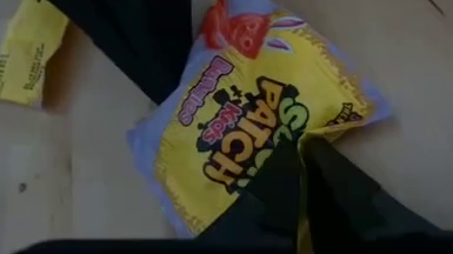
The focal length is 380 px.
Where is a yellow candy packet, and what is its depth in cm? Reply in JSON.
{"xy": [271, 88], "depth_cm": 11.4}
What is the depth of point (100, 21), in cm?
12.2
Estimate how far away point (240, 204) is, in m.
0.068
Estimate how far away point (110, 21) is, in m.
0.121
